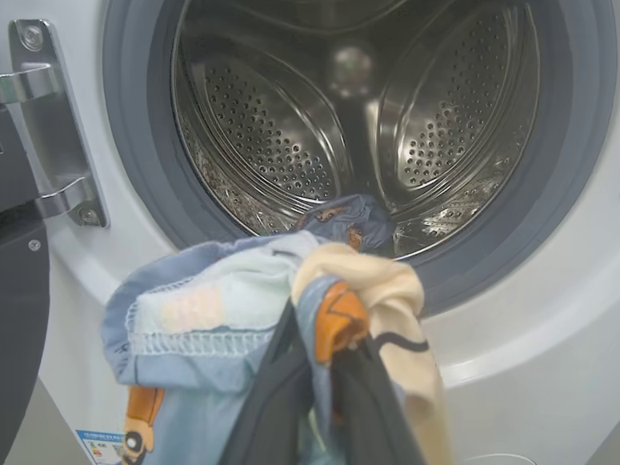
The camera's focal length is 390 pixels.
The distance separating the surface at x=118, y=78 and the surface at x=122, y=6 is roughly 4 centimetres.
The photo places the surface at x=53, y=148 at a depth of 26 centimetres.
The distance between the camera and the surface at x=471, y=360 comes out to 34 centimetres.
